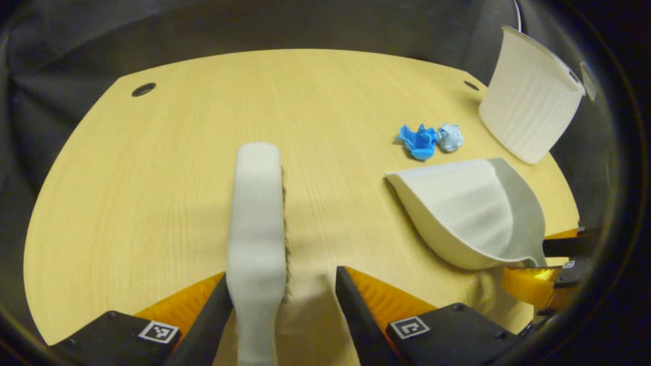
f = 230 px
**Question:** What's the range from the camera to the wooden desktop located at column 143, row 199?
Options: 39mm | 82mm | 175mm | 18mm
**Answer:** 175mm

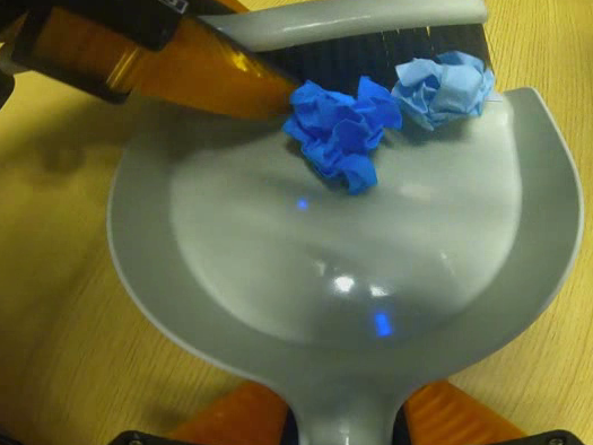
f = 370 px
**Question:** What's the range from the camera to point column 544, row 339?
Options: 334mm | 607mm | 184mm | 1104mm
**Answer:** 184mm

